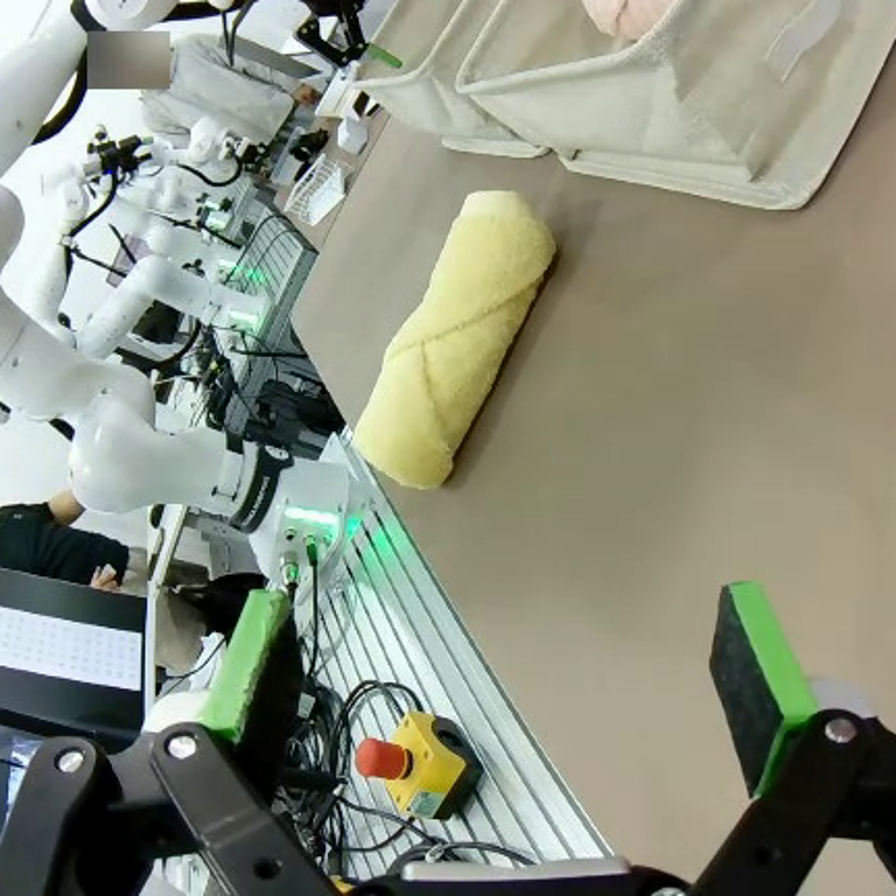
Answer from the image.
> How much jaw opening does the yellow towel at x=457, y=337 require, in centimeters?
7.8 centimeters
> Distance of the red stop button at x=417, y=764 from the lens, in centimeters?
62.5 centimeters
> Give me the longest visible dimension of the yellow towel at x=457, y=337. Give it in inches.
8.7 inches
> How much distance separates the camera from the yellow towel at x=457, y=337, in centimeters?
52.7 centimeters
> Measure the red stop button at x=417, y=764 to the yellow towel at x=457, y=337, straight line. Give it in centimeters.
38.5 centimeters
